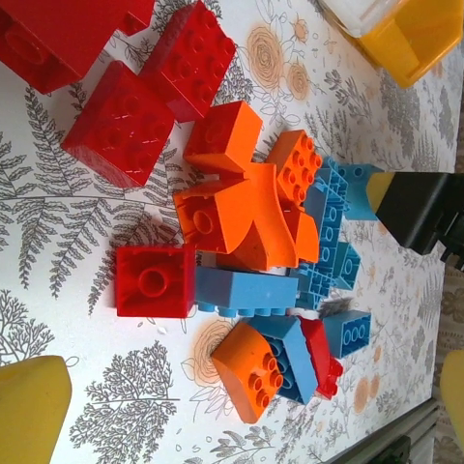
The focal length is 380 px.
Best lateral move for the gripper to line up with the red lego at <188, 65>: left.
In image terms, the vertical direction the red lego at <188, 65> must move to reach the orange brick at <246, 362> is down.
